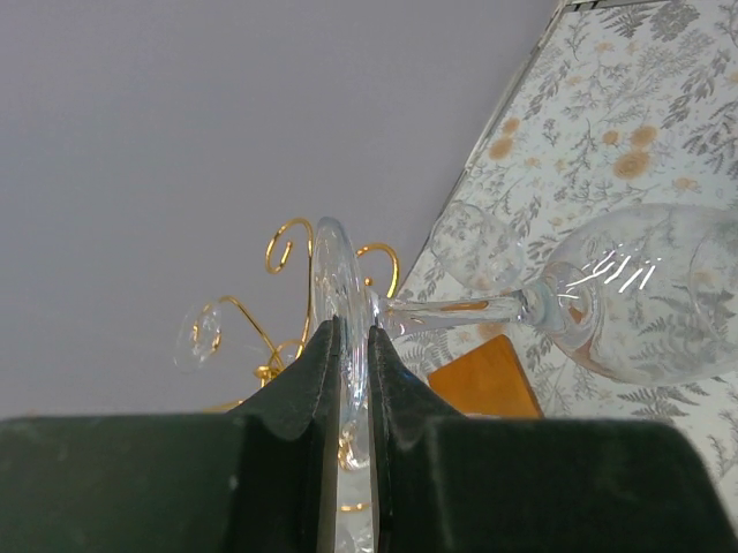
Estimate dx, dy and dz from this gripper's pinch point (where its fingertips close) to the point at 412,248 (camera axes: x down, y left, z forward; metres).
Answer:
(-0.072, -0.088, 0.602)

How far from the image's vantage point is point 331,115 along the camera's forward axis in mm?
594

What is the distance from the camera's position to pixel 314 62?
1.827ft

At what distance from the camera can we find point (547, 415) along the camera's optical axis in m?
0.51

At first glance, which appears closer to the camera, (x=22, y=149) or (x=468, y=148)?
(x=22, y=149)

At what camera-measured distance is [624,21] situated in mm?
638

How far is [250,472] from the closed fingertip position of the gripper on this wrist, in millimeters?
110

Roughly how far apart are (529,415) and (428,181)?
392 mm

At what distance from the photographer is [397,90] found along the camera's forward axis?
0.64 meters

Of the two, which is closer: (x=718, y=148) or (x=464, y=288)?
(x=718, y=148)

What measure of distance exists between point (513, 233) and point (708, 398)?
0.964 ft

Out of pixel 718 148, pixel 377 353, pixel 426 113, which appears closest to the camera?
pixel 377 353

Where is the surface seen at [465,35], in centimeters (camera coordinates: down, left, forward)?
(-36.7, -15.7, 67.0)

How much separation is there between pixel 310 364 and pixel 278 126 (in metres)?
0.51

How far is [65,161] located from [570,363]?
58.0 centimetres

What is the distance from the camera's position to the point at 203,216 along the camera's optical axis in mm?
544

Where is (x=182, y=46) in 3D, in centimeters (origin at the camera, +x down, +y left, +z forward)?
(-24.7, 18.7, 47.3)

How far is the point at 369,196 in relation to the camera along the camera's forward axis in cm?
67.2

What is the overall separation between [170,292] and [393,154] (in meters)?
0.37

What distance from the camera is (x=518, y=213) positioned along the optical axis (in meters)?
0.64

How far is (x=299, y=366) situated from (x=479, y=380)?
49.2cm

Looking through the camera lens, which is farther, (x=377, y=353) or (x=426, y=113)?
(x=426, y=113)

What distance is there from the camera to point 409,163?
0.69 metres

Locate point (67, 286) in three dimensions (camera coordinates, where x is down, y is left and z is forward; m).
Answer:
(0.006, 0.318, 0.487)

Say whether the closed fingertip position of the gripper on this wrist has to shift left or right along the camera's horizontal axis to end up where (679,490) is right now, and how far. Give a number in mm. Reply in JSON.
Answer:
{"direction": "right", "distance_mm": 23}

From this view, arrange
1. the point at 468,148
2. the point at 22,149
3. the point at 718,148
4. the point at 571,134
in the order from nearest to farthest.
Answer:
the point at 22,149
the point at 718,148
the point at 571,134
the point at 468,148

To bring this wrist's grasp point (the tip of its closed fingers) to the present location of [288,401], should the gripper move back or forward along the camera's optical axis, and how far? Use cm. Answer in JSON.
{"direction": "back", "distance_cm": 6.6}
